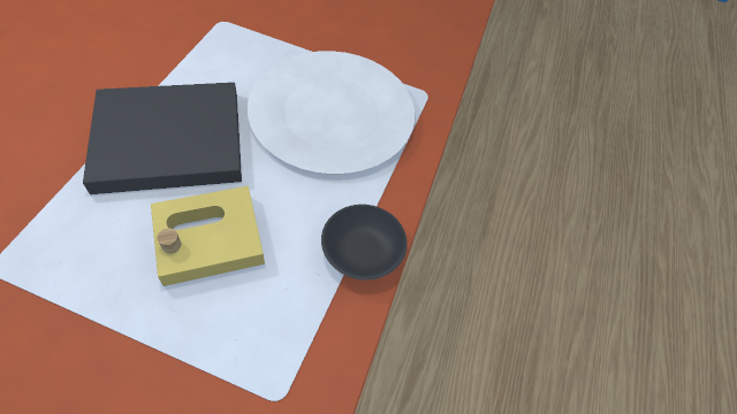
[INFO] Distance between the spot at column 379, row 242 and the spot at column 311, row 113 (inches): 9.3 in
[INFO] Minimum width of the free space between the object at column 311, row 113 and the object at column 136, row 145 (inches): 0.5 in
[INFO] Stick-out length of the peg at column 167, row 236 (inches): 0.8 in
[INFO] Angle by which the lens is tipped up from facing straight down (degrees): 34 degrees
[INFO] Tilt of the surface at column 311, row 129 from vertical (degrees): 90 degrees
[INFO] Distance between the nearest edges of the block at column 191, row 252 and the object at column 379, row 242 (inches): 2.7 in
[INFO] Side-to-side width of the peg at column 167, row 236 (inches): 0.9 in
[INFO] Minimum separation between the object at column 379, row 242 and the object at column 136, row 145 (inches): 5.4 in
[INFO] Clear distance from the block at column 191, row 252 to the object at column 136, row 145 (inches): 1.0 in
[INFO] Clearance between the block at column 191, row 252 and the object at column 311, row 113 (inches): 2.6 in
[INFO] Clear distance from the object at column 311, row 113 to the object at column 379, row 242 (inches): 2.4 in
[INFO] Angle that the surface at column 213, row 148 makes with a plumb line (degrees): 90 degrees
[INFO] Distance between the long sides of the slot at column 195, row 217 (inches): 1.0 in
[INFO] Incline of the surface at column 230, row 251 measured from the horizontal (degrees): 0 degrees
